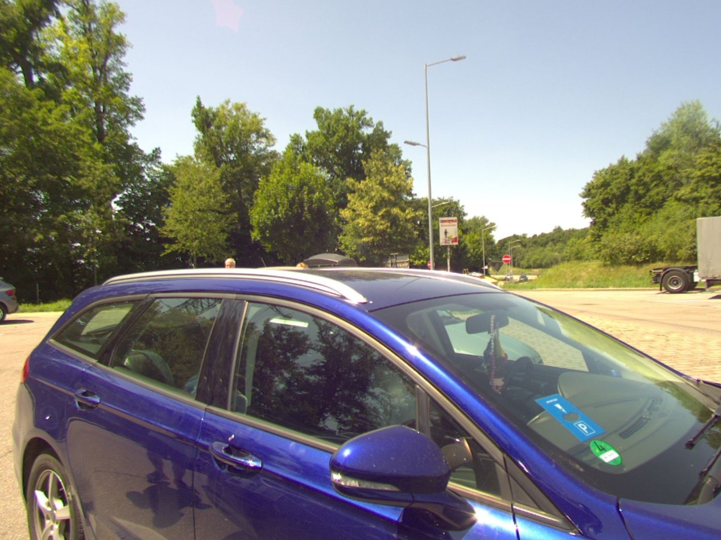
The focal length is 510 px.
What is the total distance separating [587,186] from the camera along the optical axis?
1979 inches

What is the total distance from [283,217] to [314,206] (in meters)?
2.28

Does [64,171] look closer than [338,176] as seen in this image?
Yes

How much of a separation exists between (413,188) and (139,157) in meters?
28.4

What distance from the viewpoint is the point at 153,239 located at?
37891 millimetres

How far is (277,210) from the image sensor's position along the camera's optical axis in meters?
35.0

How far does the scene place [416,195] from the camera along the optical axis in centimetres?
2439

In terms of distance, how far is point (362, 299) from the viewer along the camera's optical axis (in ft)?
8.50

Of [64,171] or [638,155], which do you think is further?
[638,155]

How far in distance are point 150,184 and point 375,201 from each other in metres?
23.3

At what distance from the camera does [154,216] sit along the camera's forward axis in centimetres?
3732

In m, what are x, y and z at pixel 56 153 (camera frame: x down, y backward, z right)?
(-6.55, -29.26, -17.46)

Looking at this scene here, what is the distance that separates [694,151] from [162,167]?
46.5m

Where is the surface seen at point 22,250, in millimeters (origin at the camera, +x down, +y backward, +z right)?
(-956, -26325, -17509)

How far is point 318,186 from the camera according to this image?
119 feet

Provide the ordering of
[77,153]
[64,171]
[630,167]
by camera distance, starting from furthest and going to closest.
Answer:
[630,167], [77,153], [64,171]

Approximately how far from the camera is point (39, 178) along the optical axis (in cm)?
2587

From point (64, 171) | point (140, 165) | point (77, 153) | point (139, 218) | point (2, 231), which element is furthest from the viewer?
point (140, 165)

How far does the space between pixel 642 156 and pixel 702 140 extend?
725 centimetres

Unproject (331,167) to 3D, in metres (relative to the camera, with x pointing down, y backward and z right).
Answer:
(-14.12, -72.17, -4.06)

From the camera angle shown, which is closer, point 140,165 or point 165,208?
point 165,208

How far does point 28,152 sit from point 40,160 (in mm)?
2074

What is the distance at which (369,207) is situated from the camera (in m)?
23.9
